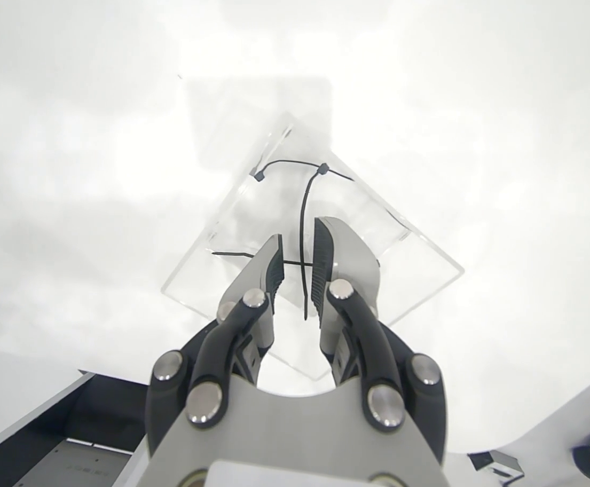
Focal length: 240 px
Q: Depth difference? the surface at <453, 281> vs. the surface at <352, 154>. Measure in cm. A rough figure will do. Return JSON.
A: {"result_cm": 3}
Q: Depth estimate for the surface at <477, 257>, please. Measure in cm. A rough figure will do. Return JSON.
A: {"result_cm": 15}
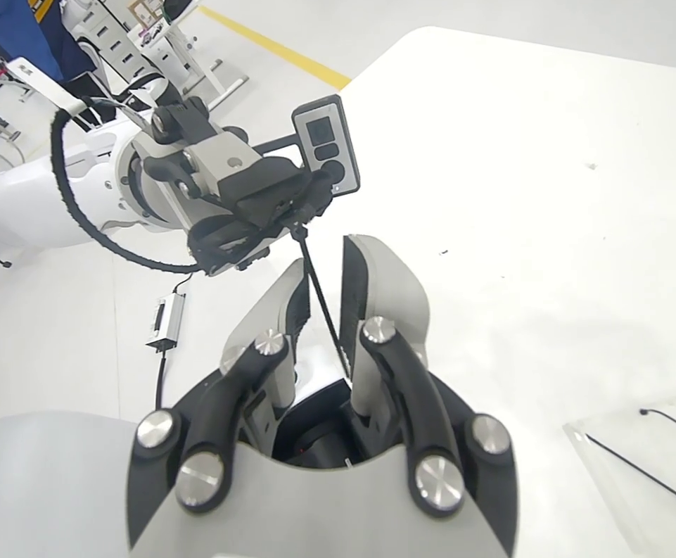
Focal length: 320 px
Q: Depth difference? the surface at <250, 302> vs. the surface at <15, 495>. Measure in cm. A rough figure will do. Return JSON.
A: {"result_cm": 119}
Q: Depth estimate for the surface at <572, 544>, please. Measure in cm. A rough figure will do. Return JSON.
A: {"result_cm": 29}
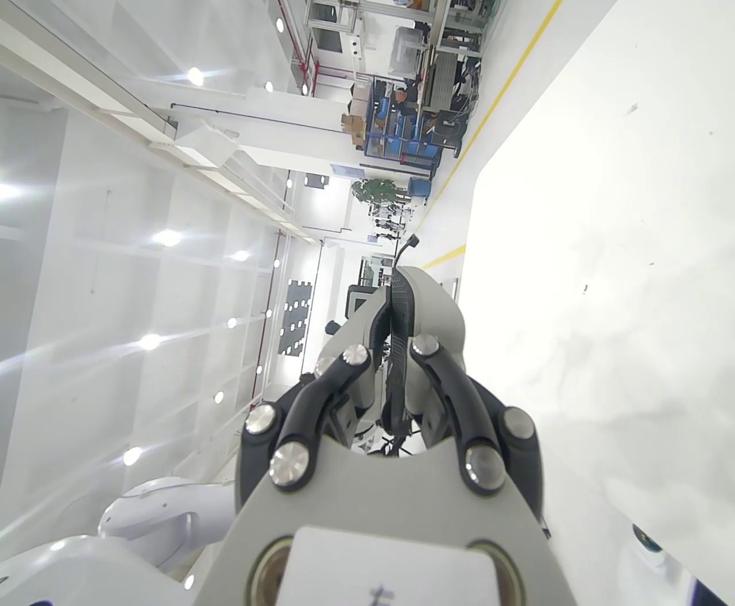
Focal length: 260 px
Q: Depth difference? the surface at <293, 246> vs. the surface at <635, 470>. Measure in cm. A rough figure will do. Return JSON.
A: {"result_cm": 784}
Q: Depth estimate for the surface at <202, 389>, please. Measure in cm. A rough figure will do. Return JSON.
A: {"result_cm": 556}
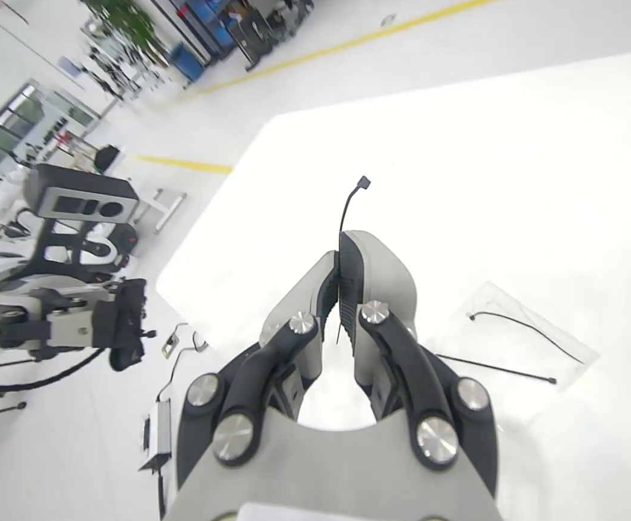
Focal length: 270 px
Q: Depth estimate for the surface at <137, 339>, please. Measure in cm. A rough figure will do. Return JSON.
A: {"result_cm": 21}
